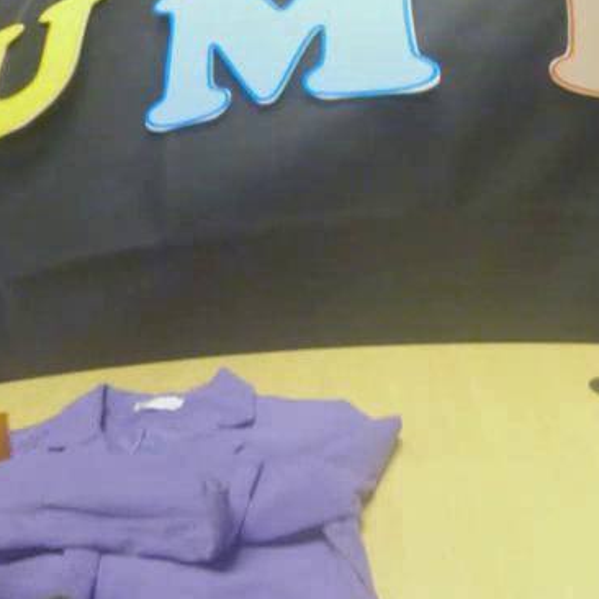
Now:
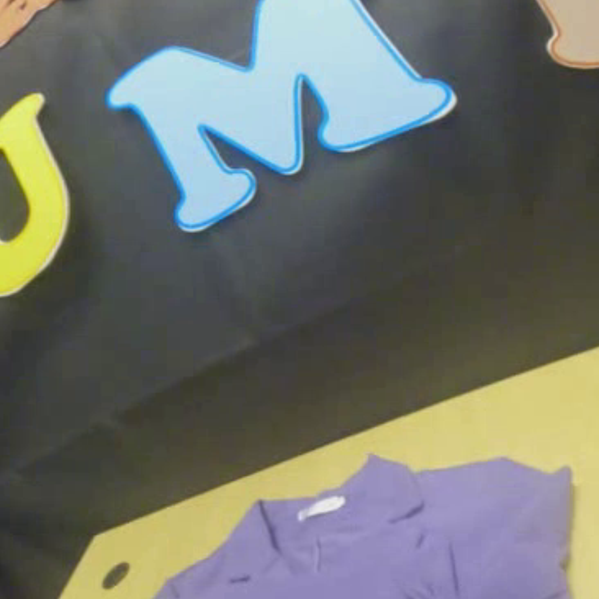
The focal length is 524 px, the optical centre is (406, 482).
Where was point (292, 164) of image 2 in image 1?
[268, 96]
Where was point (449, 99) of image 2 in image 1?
[432, 79]
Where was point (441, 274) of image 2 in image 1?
[354, 231]
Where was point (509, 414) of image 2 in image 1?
[364, 375]
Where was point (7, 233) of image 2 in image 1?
[4, 93]
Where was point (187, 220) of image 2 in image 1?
[154, 119]
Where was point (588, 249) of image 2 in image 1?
[500, 249]
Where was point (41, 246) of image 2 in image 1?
[23, 111]
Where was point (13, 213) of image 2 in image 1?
[20, 78]
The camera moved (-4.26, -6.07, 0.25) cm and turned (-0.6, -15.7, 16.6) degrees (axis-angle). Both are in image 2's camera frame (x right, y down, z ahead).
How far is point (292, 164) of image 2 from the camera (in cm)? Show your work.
In image 1: (268, 96)
Lens distortion: too large to triangulate
Depth: about 45.2 cm
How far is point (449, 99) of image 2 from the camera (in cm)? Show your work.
In image 1: (432, 79)
Lens distortion: too large to triangulate
Depth: about 38.9 cm
